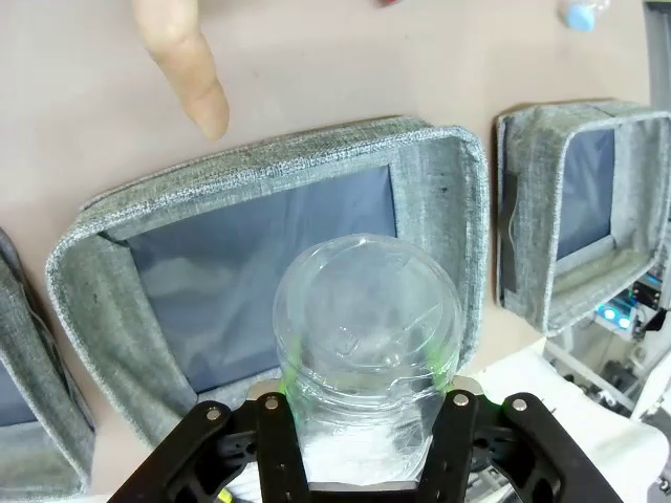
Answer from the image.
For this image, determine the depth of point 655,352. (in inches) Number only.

92.6

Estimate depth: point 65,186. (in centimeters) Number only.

22.1

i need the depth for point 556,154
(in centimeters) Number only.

26.5

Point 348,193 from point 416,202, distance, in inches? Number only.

2.4

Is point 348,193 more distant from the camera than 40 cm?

No

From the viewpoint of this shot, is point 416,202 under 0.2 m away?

No

